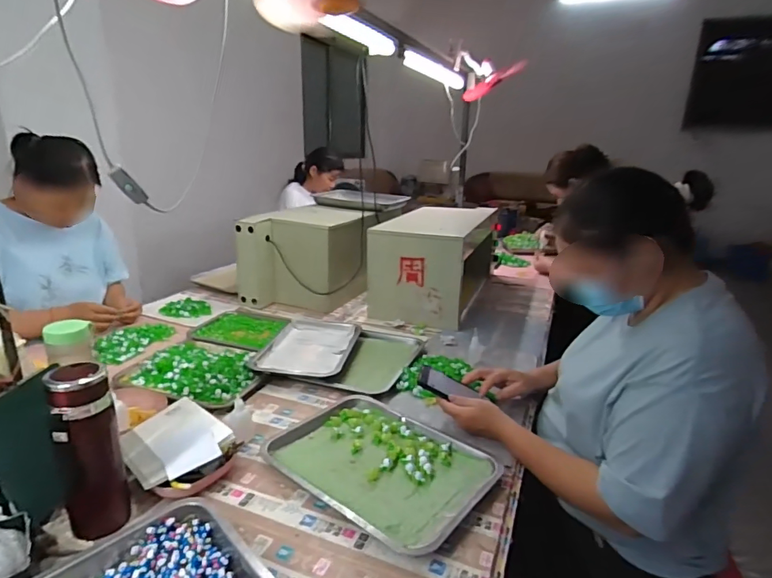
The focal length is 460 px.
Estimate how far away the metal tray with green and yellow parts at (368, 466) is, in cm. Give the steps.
Opposite edges: (288, 429), (447, 538)
True size: about 32.0 cm
Apparent size = sqrt((447 - 288)^2 + (538 - 429)^2) = 193 px
Depth = focal length * true size / apparent size = 460 * 32.0 / 193 = 76.3 cm
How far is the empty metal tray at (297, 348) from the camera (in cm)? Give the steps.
Opposite edges: (250, 357), (342, 367)
True size: about 23.3 cm
Apparent size = sqrt((342 - 250)^2 + (367 - 357)^2) = 93 px
Depth = focal length * true size / apparent size = 460 * 23.3 / 93 = 115.2 cm
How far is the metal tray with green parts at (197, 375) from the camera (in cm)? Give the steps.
Opposite edges: (122, 371), (245, 395)
True size: about 28.5 cm
Apparent size = sqrt((245 - 122)^2 + (395 - 371)^2) = 125 px
Depth = focal length * true size / apparent size = 460 * 28.5 / 125 = 104.9 cm
